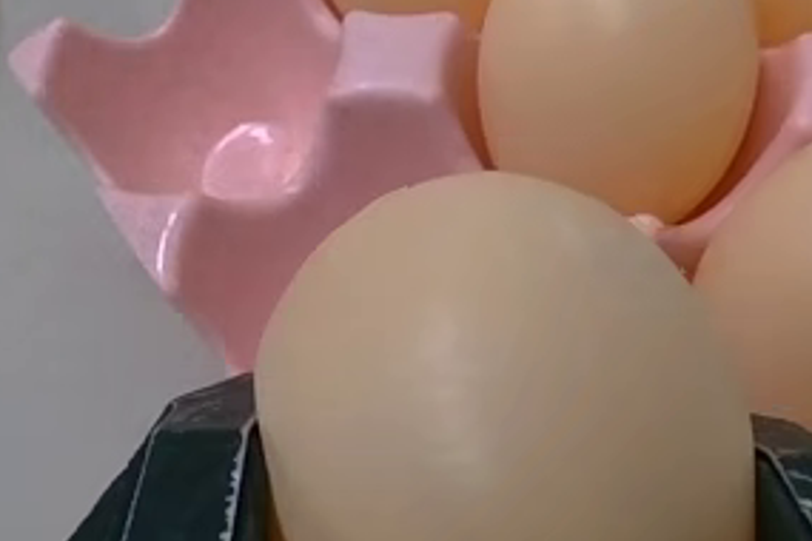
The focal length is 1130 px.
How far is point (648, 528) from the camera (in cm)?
7.1
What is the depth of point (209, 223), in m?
0.162
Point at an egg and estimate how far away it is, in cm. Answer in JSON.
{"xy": [502, 491], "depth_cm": 7.0}
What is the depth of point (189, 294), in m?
0.158
